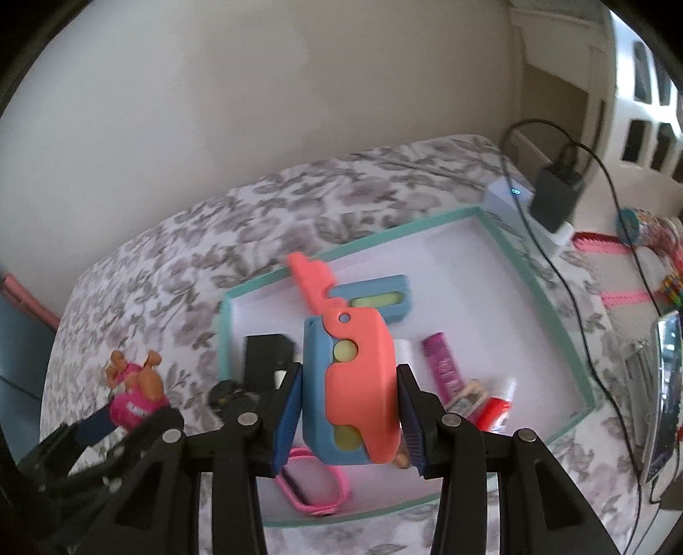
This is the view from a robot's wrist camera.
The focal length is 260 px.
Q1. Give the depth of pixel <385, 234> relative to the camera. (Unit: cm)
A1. approximately 25.4 centimeters

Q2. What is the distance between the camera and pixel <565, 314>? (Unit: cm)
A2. approximately 19.1 centimeters

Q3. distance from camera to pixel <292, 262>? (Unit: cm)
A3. approximately 23.5 centimeters

